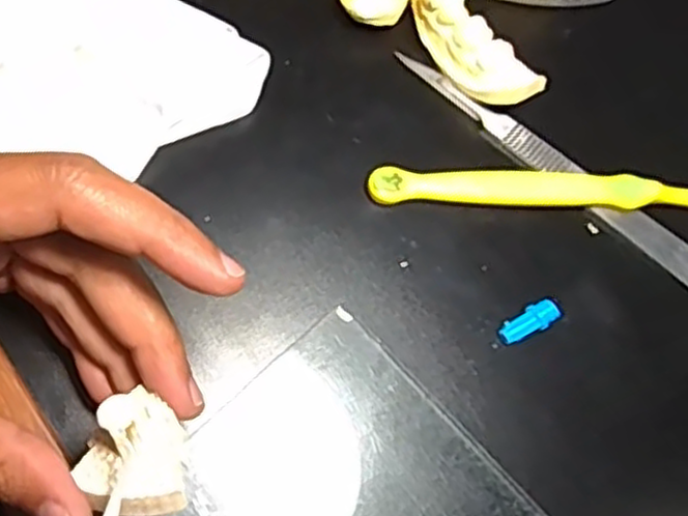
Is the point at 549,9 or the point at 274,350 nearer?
the point at 274,350

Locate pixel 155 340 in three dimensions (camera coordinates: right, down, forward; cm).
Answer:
(-5.0, 2.2, 20.0)

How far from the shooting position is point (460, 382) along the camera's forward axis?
266 millimetres

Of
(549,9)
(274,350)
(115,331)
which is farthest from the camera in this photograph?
(549,9)

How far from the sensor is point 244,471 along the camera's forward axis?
237mm

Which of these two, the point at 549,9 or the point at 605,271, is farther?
the point at 549,9

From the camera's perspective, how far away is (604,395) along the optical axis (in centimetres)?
27.5

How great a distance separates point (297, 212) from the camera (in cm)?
27.3

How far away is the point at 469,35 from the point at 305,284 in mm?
108

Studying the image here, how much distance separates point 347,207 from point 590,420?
0.103 m

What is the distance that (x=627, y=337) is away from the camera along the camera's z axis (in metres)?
0.283

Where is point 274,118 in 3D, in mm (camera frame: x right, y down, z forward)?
(-27, -50, 281)

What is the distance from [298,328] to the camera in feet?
0.845

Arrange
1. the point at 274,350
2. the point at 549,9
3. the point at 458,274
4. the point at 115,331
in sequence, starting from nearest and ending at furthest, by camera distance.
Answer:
the point at 115,331 < the point at 274,350 < the point at 458,274 < the point at 549,9

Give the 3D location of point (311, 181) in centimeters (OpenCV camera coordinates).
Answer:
(-1.3, -2.7, 27.7)

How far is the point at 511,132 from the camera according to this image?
29.7cm

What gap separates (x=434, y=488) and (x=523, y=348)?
5.6 cm

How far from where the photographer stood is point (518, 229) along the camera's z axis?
0.288m

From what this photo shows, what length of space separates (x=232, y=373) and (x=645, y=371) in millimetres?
135

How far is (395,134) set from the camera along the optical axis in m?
0.291

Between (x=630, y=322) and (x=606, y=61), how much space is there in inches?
4.01

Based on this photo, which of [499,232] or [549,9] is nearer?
[499,232]

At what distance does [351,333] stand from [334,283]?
18mm
